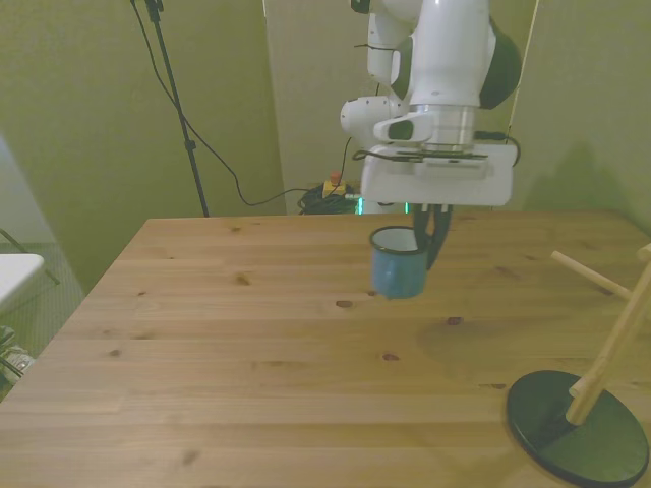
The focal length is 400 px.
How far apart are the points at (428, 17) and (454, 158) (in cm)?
16.6
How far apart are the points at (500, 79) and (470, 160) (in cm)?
13.0
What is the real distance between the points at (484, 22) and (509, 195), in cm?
21.3
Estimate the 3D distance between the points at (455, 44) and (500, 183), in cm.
18.5
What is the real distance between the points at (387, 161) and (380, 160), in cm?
1.0
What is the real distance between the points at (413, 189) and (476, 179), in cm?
8.4
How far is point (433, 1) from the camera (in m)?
0.469
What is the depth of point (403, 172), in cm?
52.9
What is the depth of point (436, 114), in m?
0.487
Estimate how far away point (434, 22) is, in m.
0.467
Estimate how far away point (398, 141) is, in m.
0.503
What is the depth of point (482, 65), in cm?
47.8
